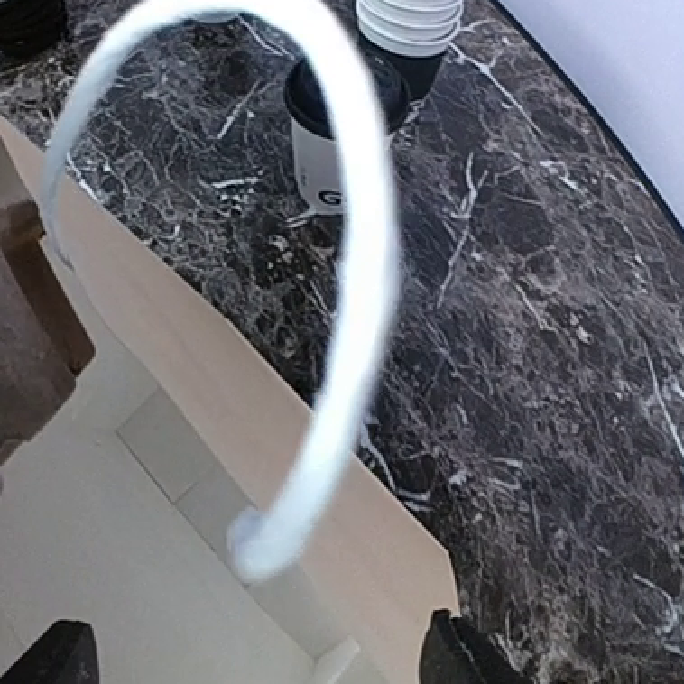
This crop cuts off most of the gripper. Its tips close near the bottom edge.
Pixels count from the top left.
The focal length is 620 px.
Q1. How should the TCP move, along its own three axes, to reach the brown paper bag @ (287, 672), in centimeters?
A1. The gripper should go 1.8 centimeters right, 25.5 centimeters down and 16.5 centimeters forward.

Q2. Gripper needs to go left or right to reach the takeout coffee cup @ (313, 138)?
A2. The answer is right.

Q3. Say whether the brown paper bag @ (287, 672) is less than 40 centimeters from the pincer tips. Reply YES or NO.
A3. YES

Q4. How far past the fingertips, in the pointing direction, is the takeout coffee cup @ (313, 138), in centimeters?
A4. 36.9 centimeters from the fingertips.

